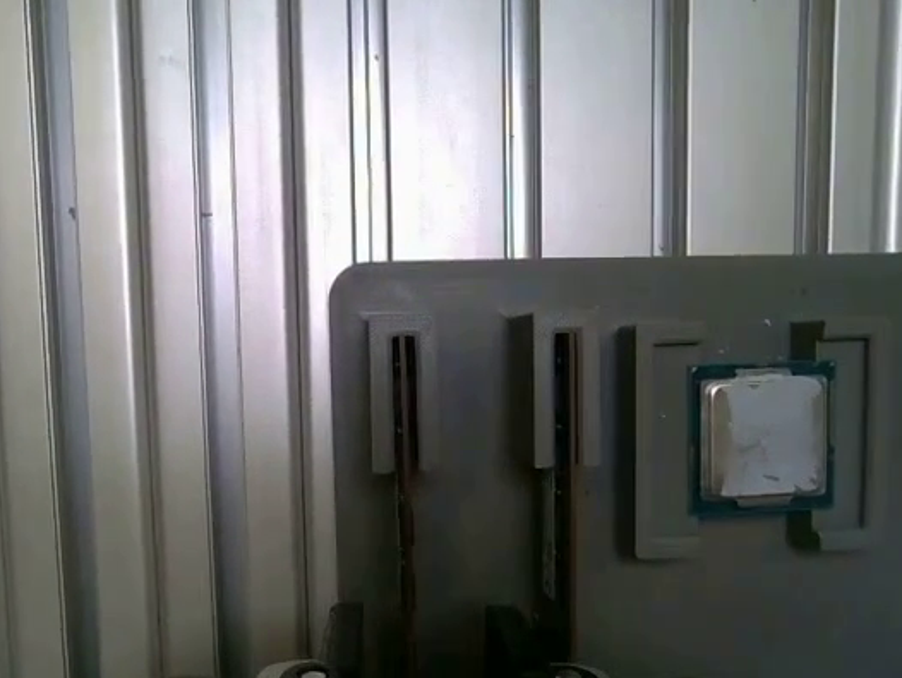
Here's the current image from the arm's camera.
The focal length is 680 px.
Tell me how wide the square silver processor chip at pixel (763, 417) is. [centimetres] 3.2
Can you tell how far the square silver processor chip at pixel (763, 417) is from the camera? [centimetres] 16.2
